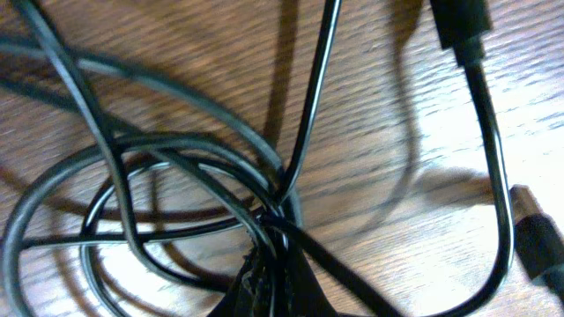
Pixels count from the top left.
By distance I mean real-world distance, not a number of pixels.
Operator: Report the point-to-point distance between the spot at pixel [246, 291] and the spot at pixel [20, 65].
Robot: ~8.0 cm
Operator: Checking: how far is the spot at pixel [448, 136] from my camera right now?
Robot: ~9.2 cm
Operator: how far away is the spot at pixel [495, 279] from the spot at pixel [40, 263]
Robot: ~15.0 cm
